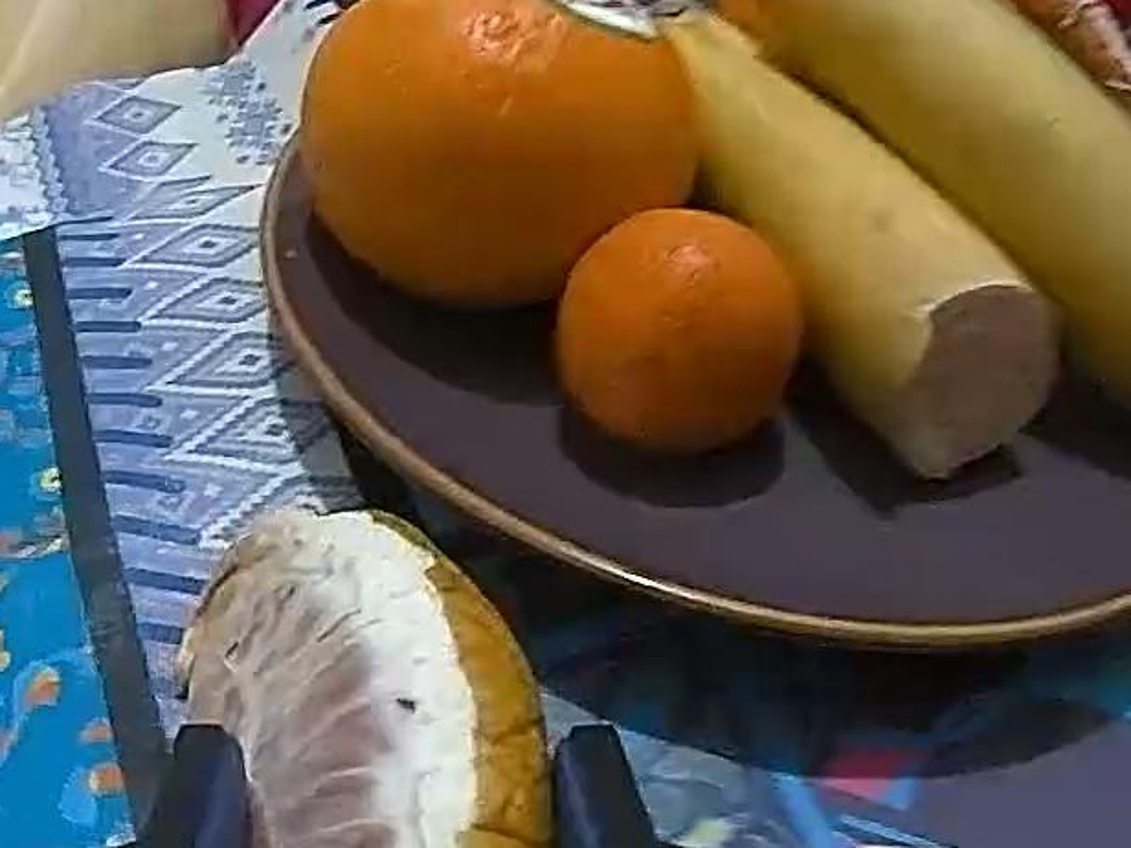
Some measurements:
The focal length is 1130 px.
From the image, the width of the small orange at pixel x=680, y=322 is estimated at 35 mm.
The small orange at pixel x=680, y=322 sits 151 mm from the camera.
